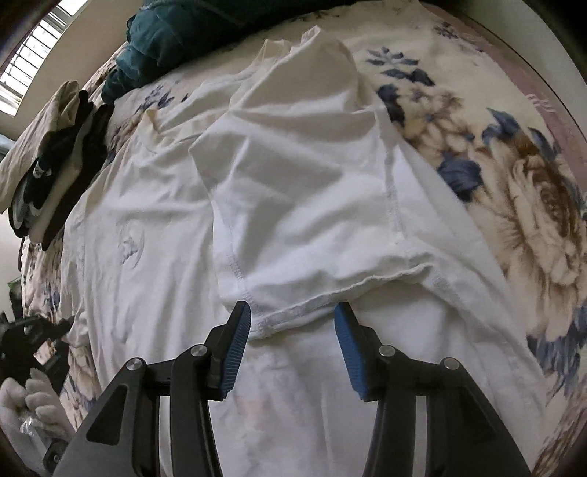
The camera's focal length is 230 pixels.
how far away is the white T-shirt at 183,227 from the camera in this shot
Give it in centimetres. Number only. 16.6
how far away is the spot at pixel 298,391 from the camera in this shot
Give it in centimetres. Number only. 12.2
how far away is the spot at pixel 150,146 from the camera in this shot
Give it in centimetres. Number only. 19.7
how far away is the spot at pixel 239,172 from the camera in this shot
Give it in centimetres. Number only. 14.8
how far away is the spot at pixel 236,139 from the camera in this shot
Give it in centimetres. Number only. 14.6
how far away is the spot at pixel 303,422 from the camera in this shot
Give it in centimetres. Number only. 11.6
